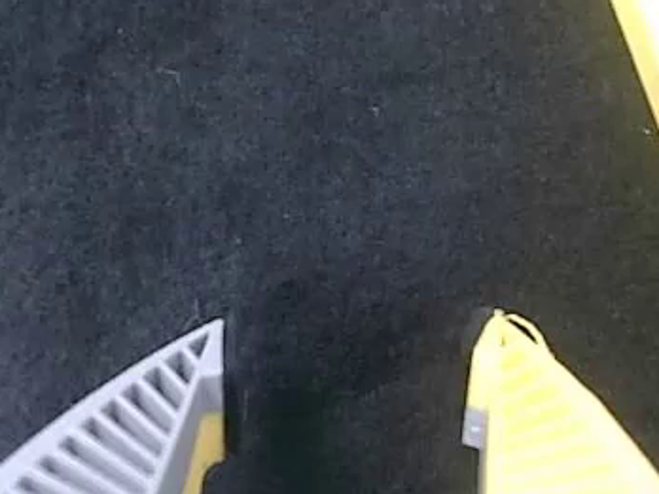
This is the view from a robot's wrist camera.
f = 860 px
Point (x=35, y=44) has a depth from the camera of 5.3 inches.
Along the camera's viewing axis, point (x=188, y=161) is 5.3 inches out.
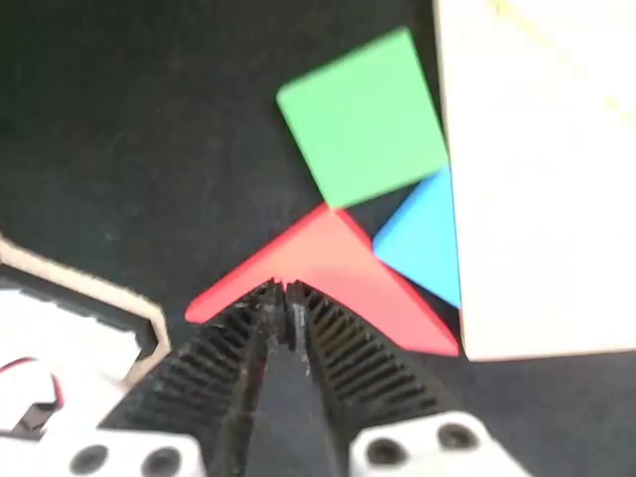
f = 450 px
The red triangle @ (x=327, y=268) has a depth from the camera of 5.8 inches.
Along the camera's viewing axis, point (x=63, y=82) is 5.0 inches out.
